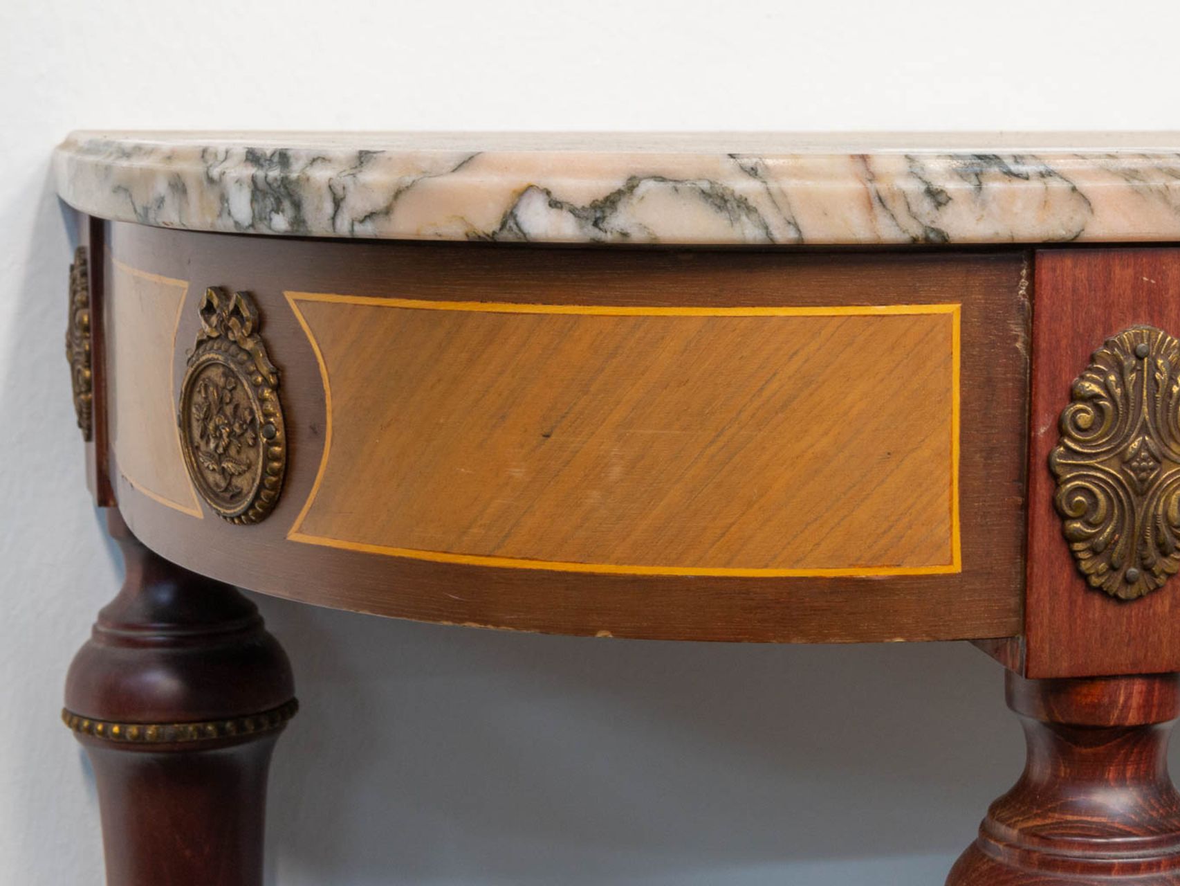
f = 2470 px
Input: What's the depth to the oval bronze medallion at pixel <1136, 461>? (Unit: centimeters) Use a full sentence.
Output: The estimated depth of the oval bronze medallion at pixel <1136, 461> from the camera is 72.4 centimeters.
